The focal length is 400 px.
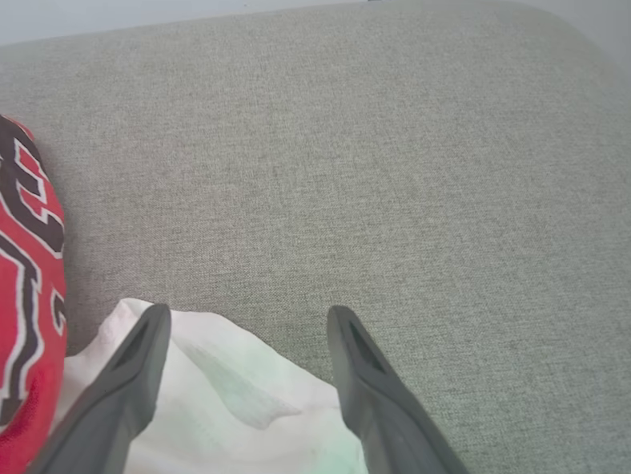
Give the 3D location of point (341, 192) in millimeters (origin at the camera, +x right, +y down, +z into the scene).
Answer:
(13, -22, 209)

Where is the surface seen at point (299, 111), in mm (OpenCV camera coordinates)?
(-10, -76, 242)

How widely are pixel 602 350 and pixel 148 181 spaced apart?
220mm

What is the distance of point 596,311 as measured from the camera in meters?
0.191

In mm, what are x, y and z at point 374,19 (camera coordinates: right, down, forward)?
(45, -170, 324)

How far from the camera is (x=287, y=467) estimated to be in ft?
0.429

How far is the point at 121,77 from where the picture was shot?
0.250 metres

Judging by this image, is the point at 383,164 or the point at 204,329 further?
the point at 383,164

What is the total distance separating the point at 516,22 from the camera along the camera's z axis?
336mm

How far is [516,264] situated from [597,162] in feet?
0.316

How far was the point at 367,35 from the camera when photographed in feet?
0.999

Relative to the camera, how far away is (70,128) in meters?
0.215

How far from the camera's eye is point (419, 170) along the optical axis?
0.225 m

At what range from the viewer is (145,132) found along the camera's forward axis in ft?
0.719

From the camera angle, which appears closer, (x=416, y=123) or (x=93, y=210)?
(x=93, y=210)

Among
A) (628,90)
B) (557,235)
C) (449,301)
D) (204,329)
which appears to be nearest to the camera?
(204,329)

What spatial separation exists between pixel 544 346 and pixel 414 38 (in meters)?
0.230

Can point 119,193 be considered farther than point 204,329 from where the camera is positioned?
Yes

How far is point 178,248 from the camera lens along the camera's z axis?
17.9 centimetres

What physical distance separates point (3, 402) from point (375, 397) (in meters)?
0.096

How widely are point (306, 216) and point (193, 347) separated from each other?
0.084m

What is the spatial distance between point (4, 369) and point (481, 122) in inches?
10.38

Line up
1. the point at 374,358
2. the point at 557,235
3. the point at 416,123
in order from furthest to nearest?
the point at 416,123
the point at 557,235
the point at 374,358
